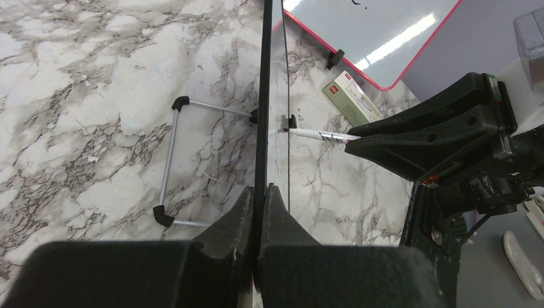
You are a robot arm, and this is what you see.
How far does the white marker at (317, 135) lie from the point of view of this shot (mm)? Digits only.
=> 287
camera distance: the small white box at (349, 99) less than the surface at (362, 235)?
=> No.
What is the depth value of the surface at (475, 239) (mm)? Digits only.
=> 585
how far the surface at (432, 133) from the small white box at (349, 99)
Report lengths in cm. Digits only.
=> 26.3
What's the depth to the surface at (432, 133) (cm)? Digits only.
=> 23.5
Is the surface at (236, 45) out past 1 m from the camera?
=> No.
